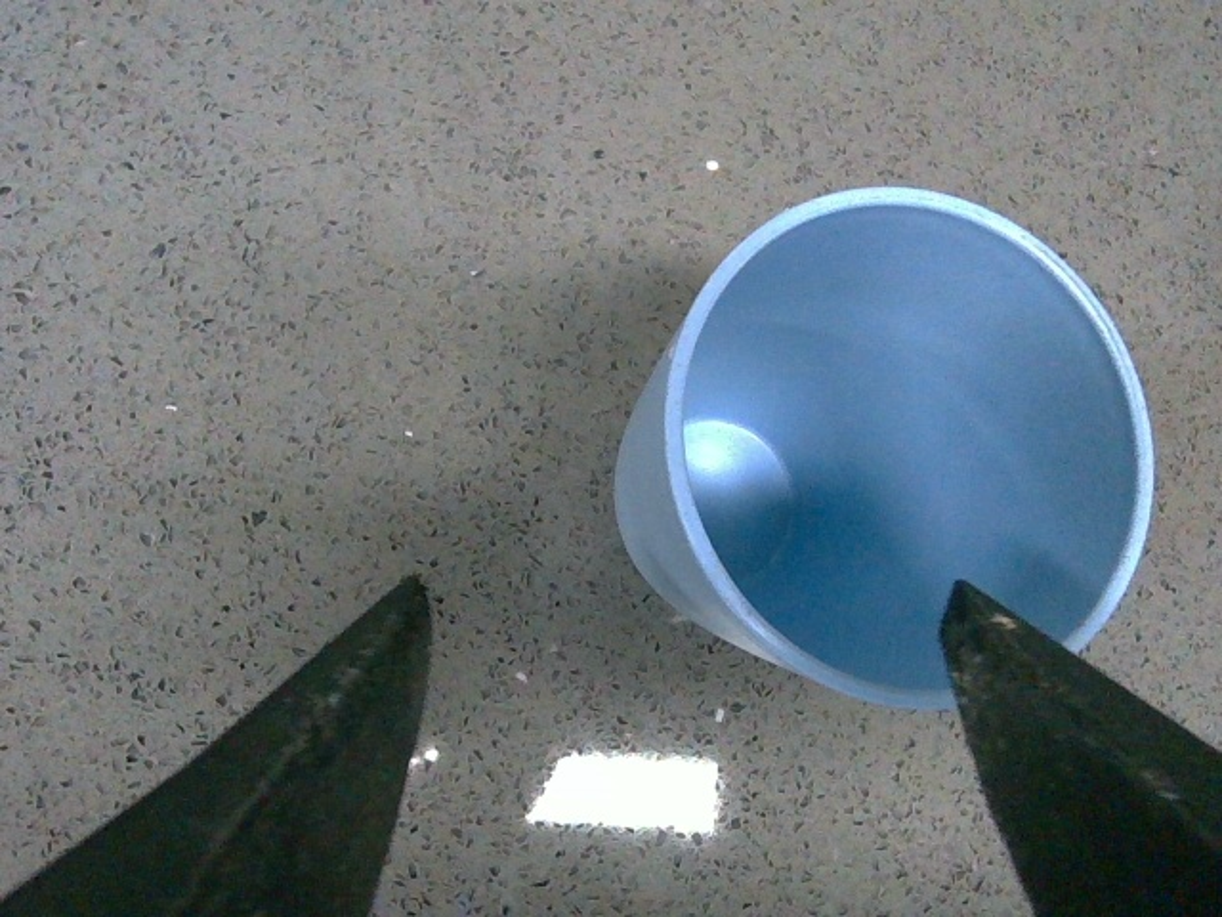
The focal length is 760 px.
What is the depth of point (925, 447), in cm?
15.9
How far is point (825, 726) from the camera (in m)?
0.206
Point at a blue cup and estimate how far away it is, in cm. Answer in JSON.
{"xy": [898, 440], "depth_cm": 16.6}
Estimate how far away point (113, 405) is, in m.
0.187
